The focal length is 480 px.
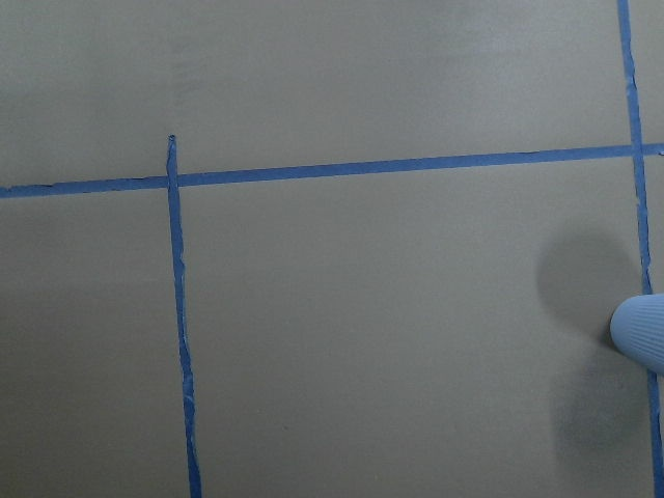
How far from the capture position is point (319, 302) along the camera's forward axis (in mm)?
408

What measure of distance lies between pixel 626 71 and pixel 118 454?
544 millimetres

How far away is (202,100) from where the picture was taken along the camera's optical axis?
40.7 cm

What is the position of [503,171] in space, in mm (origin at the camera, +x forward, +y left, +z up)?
(415, -147, 69)

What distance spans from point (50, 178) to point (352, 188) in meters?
0.252

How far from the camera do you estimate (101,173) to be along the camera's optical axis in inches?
15.89

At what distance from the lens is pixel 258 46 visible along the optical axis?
1.341 ft

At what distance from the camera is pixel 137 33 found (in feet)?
1.330

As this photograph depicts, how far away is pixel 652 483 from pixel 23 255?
0.572 m

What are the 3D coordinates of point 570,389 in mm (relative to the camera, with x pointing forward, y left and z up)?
(416, -205, -119)

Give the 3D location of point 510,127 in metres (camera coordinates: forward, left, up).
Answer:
(0.416, -0.154, 0.108)

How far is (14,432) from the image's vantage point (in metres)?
0.399

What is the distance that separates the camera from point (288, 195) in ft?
1.340

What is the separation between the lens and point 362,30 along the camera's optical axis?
412 millimetres

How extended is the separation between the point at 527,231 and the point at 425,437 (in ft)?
0.643

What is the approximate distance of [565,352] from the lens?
0.416m

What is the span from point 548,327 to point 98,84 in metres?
0.434

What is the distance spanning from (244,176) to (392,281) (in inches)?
6.05
